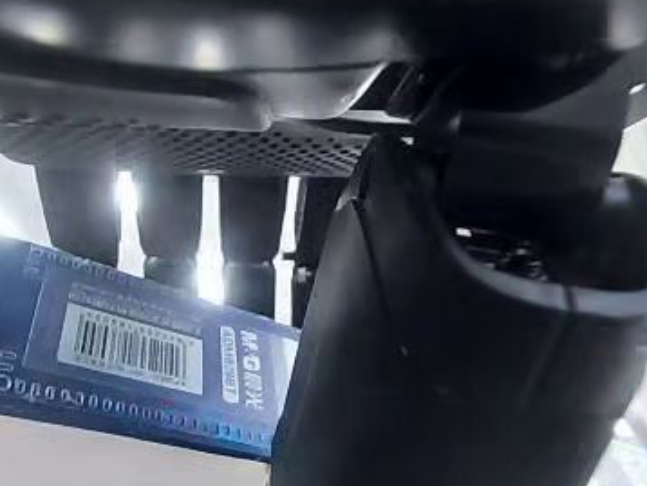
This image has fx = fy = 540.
Checking: how far is the surface at (215,109) from my camera right now?
approximately 6.2 centimetres
how far is it the surface at (387,125) to the surface at (215,109)
approximately 2.0 centimetres
Tell me the distance from the camera to the surface at (73,145).
approximately 8.5 centimetres
Is it more than 3.5 centimetres from the camera to the surface at (232,140)?
yes
Which one is less deep in the scene, the surface at (517,481) or the surface at (46,470)?
the surface at (517,481)
Between the surface at (46,470) and the surface at (73,145), what's the distance?
approximately 5.8 centimetres
Checking: how far is the surface at (129,125) from my camera right now?
approximately 7.2 centimetres
